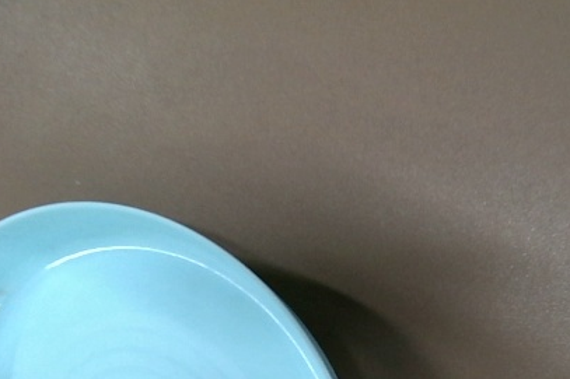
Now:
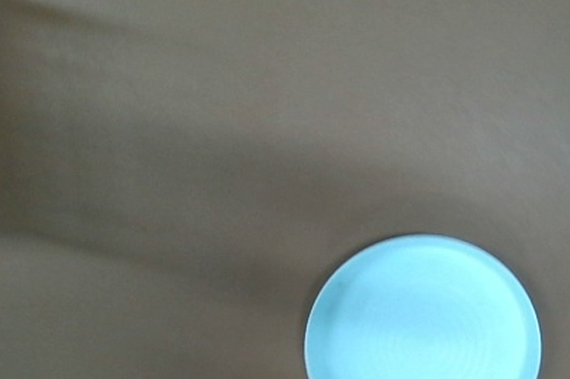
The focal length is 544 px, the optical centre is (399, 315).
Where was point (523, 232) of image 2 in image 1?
[387, 263]
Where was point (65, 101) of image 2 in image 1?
out of view
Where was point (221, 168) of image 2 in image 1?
out of view
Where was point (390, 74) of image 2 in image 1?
out of view
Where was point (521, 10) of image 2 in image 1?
out of view
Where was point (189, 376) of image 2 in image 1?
out of view
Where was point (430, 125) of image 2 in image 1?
out of view
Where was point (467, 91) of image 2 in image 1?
out of view
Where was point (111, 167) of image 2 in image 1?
out of view
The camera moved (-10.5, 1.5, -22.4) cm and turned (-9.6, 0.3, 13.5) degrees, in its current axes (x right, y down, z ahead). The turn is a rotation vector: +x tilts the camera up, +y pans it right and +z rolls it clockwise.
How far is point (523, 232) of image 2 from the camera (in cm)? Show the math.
In image 1: (387, 263)
Lens distortion: small
Corrected for the turn = (387, 263) rotated by (9.6, -0.3, -13.5) degrees = (361, 174)
Shift in x = 361 - 523 = -162 px
Pixels from centre = 361 - 399 = -38 px
Depth = (focal length * move right - pixels from centre * move ahead) / shift = (544 * (-10.5) - (-38) * (-22.4)) / (-162) = (-5712 - 851.2) / (-162) = -6563.2 / (-162) = 40.5 cm
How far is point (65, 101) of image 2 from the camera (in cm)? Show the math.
In image 1: out of view, so can't triangulate
Depth by eye ~ 39.4 cm
